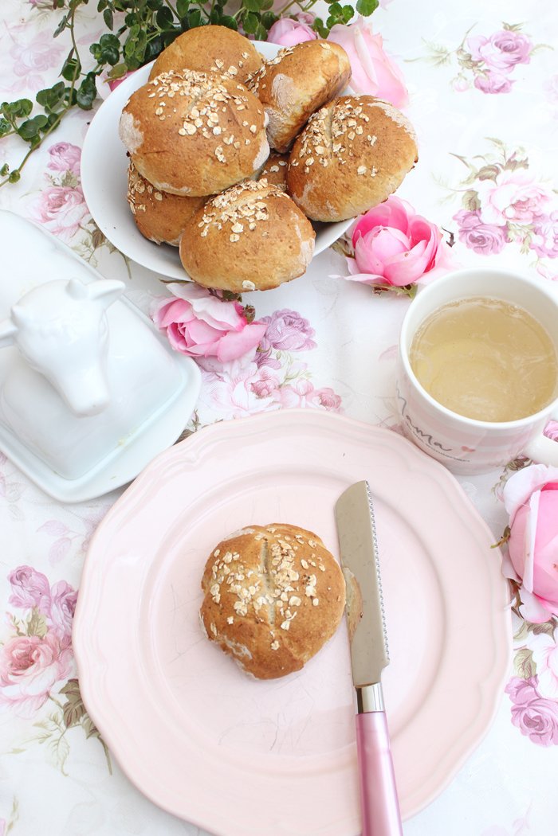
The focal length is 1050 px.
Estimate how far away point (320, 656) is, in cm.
61.7
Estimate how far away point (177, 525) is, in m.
0.646
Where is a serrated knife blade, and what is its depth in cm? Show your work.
Pixel: (362, 584)
Edges: (354, 485), (371, 684)
Size in the image = √((371 − 354)² + (684 − 485)²) = 200 px
Actual size ≈ 11.8 cm
Depth = focal length × actual size / size in the image = 1050 × 11.8 / 200 = 62.0 cm
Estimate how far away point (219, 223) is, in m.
0.628
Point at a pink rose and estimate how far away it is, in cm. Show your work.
Pixel: (206, 323)
Edges: (157, 305), (257, 344)
Size in the image = √((257 − 157)² + (344 − 305)²) = 107 px
Actual size ≈ 6.7 cm
Depth = focal length × actual size / size in the image = 1050 × 6.7 / 107 = 65.7 cm
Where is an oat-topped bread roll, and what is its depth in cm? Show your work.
Pixel: (272, 599)
Edges: (258, 677), (282, 523)
Size in the image = √((282 − 258)² + (677 − 523)²) = 156 px
Actual size ≈ 9.0 cm
Depth = focal length × actual size / size in the image = 1050 × 9.0 / 156 = 60.6 cm
